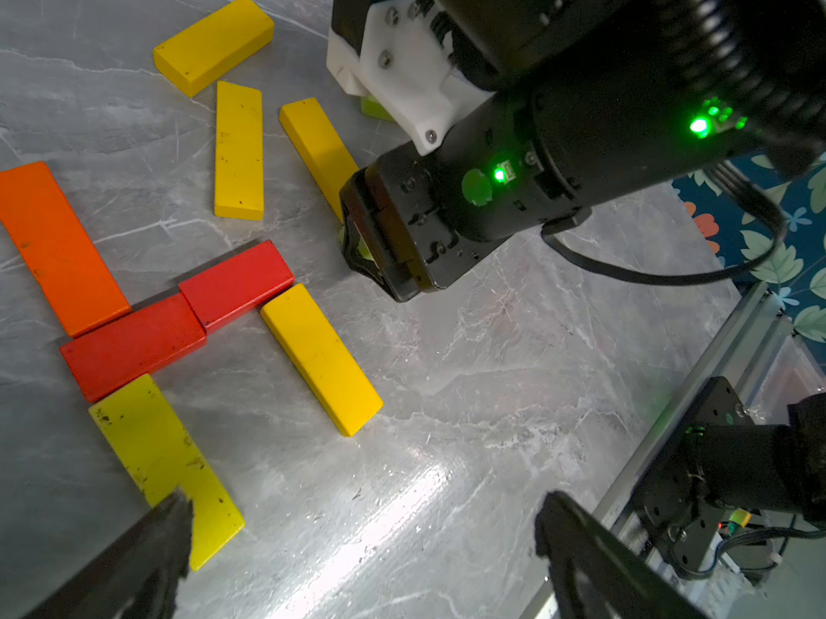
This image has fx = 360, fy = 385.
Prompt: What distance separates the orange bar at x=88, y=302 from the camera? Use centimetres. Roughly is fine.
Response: 18 centimetres, roughly.

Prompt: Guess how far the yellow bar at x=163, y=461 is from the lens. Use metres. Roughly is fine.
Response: Somewhere near 0.18 metres.

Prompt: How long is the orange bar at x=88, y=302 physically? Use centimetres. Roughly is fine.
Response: around 9 centimetres

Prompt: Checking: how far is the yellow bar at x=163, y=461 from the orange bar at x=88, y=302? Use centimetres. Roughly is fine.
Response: 8 centimetres

